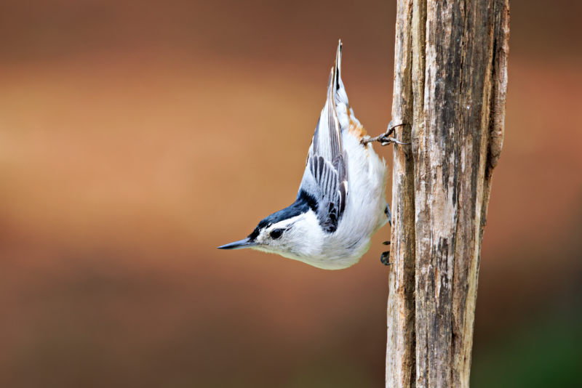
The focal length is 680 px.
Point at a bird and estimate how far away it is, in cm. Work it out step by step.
Pixel: (332, 191)
Edges: (308, 263), (340, 41)
Size in the image = √((340 − 308)² + (263 − 41)²) = 224 px
Real size ≈ 11.0 cm
Depth = focal length × real size / size in the image = 680 × 11.0 / 224 = 33.4 cm
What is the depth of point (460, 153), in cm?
26.5
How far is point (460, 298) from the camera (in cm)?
27.0
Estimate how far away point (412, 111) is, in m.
0.277
